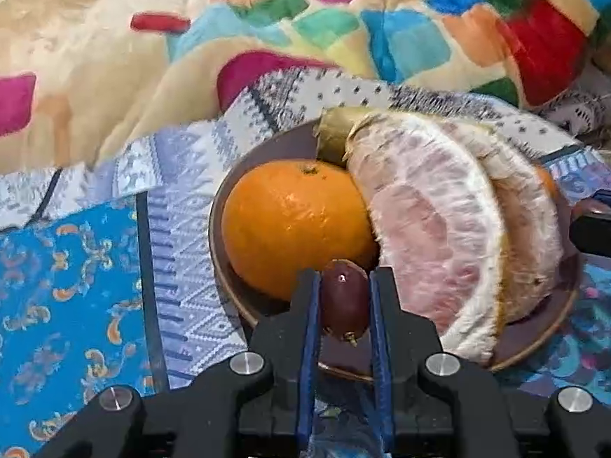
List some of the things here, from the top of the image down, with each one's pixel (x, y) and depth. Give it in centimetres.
- peeled pomelo piece: [527, 205]; 17.1 cm
- peeled pomelo piece: [435, 213]; 15.6 cm
- orange fruit: [282, 219]; 15.9 cm
- brown plate: [518, 339]; 16.0 cm

